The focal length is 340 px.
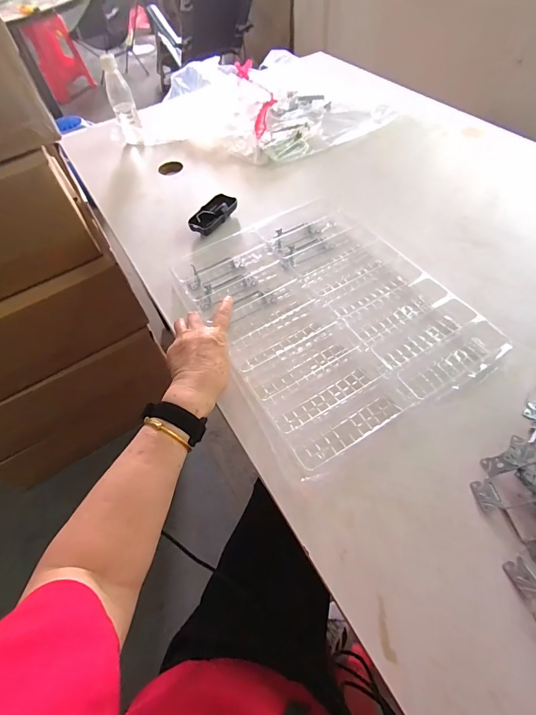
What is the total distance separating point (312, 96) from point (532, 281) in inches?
28.94

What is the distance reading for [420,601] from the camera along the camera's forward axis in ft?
1.099

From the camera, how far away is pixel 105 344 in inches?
36.44

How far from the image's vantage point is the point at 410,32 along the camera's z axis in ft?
5.220

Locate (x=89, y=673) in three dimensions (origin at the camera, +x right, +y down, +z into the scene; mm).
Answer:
(-111, 197, 212)

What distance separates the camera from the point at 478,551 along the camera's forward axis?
1.160 feet

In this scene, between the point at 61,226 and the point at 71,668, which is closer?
the point at 71,668

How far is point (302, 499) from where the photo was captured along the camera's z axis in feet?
1.302

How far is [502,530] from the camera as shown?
363mm

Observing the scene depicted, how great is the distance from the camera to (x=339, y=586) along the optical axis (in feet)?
1.140

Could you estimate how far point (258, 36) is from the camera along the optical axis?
81.67 inches

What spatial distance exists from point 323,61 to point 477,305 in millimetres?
902

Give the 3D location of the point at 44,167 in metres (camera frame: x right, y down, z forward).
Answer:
(-0.408, -0.346, 0.623)

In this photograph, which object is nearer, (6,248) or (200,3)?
(6,248)

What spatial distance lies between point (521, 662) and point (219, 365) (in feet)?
1.359

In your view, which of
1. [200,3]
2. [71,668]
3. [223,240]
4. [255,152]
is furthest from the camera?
[200,3]

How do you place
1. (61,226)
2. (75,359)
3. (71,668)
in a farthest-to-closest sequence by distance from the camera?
(75,359) → (61,226) → (71,668)

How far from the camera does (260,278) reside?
1.901ft

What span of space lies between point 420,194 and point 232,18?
2113mm

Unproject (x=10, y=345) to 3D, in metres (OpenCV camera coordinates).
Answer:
(-0.615, -0.029, 0.814)

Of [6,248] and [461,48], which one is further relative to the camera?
[461,48]

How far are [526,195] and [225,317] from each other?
65.8 centimetres

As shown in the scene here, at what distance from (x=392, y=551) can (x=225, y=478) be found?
0.816m
